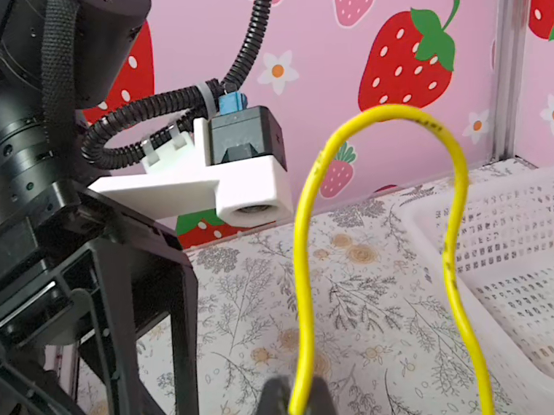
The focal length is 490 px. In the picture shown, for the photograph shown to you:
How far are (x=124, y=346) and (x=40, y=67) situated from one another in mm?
130

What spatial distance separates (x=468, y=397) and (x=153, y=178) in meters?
0.390

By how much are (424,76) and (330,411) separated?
772 mm

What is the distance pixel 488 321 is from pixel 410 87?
18.30 inches

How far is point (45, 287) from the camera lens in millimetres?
204

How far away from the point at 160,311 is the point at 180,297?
1.3 centimetres

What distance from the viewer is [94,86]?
0.245m

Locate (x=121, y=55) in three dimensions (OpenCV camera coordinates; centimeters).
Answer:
(-7.9, -7.4, 24.5)

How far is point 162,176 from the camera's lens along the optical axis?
23.1cm

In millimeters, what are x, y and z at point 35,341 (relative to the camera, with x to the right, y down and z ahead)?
(-96, 48, 211)

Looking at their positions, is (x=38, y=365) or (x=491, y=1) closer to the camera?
(x=38, y=365)

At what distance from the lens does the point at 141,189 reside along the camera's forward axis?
236mm

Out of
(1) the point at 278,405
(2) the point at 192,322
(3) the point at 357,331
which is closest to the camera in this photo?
(1) the point at 278,405

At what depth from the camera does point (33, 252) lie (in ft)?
0.683

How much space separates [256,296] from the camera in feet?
2.063

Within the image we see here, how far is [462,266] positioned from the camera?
0.590 metres

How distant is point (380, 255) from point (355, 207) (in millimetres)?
118

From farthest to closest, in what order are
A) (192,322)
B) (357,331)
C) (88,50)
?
(357,331) > (192,322) > (88,50)

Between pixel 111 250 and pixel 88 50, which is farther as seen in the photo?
pixel 88 50

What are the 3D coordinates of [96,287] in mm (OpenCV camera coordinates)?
(-71, 28, 204)

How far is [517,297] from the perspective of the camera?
56.6 centimetres

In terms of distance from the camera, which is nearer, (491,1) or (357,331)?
(357,331)

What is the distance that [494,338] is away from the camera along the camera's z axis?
0.397m
